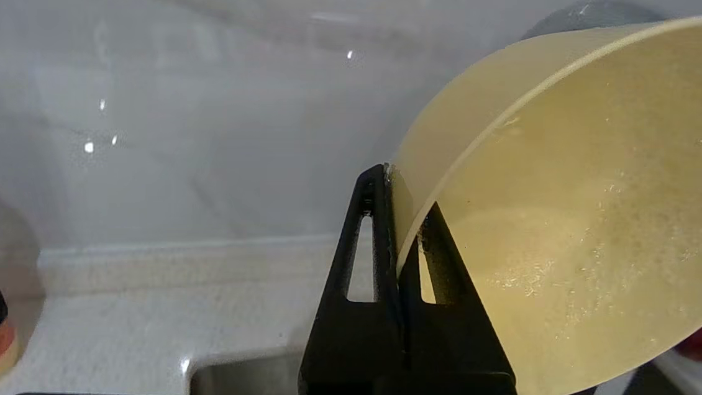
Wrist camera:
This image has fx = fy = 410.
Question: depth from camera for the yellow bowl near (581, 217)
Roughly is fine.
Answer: 6 in

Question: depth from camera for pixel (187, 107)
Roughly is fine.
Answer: 14 in

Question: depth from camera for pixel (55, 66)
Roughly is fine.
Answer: 13 in

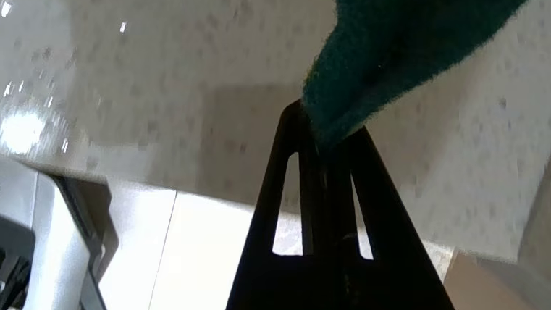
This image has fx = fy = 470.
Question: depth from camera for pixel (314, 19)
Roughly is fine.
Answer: 6 in

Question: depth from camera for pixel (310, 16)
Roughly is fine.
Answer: 6 in

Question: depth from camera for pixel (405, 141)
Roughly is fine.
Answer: 7 in

